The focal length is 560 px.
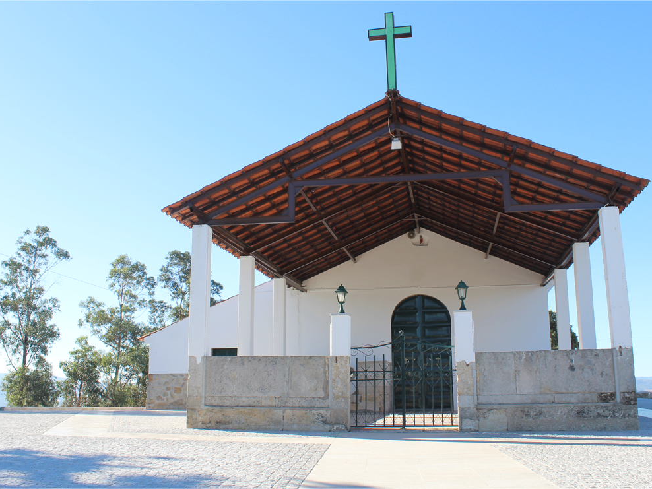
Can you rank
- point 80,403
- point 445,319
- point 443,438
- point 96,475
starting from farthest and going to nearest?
point 80,403
point 445,319
point 443,438
point 96,475

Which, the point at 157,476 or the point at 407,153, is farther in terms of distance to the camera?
the point at 407,153

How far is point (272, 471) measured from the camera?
517 cm

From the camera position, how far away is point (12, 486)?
14.4ft

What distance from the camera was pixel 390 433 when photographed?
27.4 ft

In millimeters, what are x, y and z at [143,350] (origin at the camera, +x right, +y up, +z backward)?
(-7405, -4283, -22677)

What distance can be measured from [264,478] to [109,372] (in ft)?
64.2

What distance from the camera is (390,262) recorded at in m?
14.9

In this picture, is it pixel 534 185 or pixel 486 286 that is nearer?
pixel 534 185

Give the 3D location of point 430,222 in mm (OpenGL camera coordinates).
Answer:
(2713, 566, -14483)

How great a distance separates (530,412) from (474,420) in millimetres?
841

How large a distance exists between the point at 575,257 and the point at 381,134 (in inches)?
184

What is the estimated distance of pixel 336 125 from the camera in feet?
29.6

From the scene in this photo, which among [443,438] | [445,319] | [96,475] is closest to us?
[96,475]

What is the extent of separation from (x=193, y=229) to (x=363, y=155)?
3309 mm

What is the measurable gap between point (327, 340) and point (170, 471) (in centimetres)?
984

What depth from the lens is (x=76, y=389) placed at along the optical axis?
72.0 ft

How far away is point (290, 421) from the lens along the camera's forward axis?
341 inches

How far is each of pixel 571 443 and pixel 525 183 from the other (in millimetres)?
4447

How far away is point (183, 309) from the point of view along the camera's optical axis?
86.3ft

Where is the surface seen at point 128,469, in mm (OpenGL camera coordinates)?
(-1852, -2108, -5236)

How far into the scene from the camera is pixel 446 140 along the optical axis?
9.05 meters
